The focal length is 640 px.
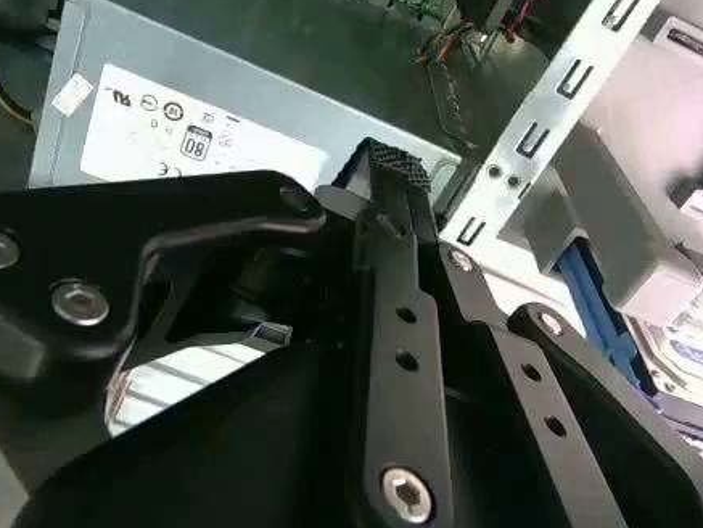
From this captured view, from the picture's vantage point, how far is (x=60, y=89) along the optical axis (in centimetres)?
20.3

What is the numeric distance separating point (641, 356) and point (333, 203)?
0.220 meters

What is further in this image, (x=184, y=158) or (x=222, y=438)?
(x=184, y=158)

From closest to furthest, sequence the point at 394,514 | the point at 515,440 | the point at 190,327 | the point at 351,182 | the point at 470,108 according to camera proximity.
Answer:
1. the point at 394,514
2. the point at 515,440
3. the point at 190,327
4. the point at 351,182
5. the point at 470,108

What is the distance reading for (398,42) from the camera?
0.285 m

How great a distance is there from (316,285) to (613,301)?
19.6cm

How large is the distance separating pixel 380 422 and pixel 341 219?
5.8cm

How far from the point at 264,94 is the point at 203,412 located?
14.8 centimetres

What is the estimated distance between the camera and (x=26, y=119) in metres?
0.278

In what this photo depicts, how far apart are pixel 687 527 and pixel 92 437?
0.249ft

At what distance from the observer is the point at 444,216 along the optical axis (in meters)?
0.219

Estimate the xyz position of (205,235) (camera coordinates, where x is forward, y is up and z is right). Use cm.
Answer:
(9.4, 0.4, -2.2)

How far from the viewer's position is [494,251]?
429 mm

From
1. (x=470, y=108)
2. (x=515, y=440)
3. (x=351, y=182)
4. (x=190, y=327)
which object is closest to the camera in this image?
(x=515, y=440)

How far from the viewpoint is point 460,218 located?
0.213m

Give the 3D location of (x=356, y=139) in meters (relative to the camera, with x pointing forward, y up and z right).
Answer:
(0.211, 0.042, 0.002)

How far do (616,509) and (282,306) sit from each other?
0.195 feet

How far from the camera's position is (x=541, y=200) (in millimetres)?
396

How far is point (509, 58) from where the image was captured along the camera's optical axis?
267 mm

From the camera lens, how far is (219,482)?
0.066 m

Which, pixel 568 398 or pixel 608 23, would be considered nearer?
pixel 568 398

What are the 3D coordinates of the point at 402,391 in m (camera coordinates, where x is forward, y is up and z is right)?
(0.079, -0.015, 0.006)

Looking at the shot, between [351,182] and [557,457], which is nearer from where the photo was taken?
[557,457]
